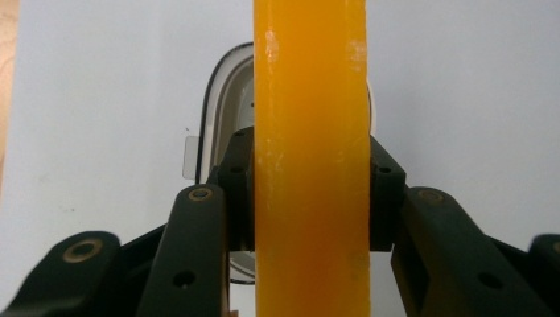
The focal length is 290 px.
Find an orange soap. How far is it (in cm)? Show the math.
Location: (312, 108)
Edges: (255, 158), (368, 158)
Size in pixels = 368 - 255 = 113 px
Real size ~ 3.1 cm
Depth = focal length * real size / size in pixels = 290 * 3.1 / 113 = 8.0 cm
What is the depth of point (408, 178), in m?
0.185
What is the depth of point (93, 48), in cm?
19.8
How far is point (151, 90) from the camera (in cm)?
19.5
